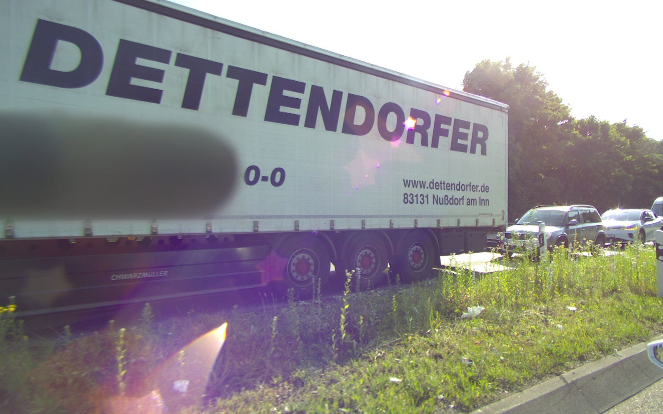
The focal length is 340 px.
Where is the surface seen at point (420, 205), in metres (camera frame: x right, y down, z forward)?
(1.74, -0.07, 6.87)

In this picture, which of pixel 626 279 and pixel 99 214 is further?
pixel 626 279

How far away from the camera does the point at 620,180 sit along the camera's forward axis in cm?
4103

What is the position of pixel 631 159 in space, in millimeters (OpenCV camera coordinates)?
(41648, -6747, 47557)

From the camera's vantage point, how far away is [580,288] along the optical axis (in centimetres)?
546

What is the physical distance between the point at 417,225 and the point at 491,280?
217 cm

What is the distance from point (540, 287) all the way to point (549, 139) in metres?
34.3

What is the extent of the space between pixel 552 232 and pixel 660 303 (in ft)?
17.1

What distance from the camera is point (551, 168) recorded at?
41165 millimetres

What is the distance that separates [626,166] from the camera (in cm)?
4726

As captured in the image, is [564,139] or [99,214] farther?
[564,139]

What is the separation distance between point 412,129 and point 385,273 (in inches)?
115

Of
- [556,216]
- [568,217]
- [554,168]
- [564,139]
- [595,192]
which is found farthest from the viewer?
[595,192]

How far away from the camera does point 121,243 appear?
220 inches

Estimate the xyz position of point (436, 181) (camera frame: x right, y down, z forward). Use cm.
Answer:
(213, -56, 710)

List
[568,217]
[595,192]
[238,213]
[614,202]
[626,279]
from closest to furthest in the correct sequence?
[238,213], [626,279], [568,217], [595,192], [614,202]

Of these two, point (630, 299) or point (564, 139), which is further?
point (564, 139)

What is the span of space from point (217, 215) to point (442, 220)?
4687 millimetres

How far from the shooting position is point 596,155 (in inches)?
1566

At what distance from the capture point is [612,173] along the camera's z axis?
135 feet

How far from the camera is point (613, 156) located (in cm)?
4030

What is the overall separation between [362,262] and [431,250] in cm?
174

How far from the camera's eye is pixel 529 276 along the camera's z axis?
5996 mm
